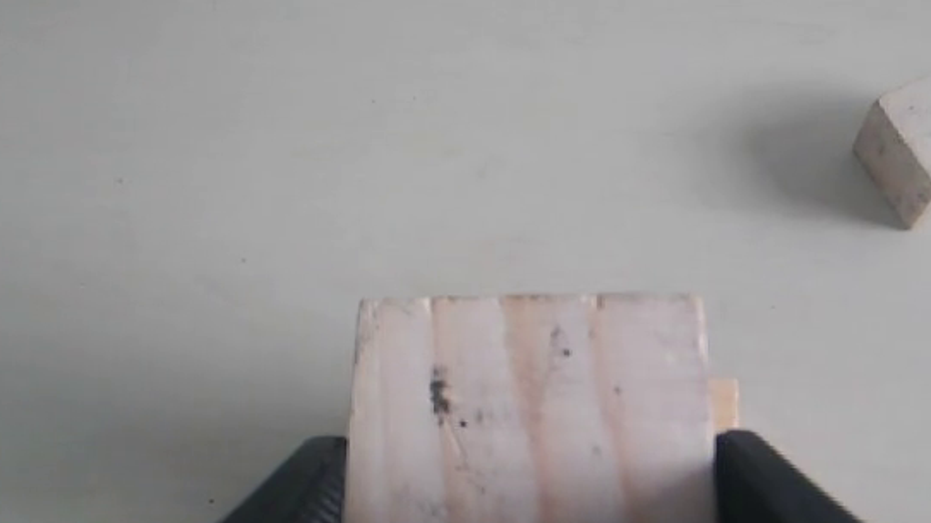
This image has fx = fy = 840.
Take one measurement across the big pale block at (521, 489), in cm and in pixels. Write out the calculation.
Real size ≈ 4.6 cm
Endpoints: (349, 485), (712, 494)
Size in pixels = √((712 − 349)² + (494 − 485)²) = 363 px
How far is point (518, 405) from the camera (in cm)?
10.9
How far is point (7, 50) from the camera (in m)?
0.433
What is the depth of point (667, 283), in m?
0.332
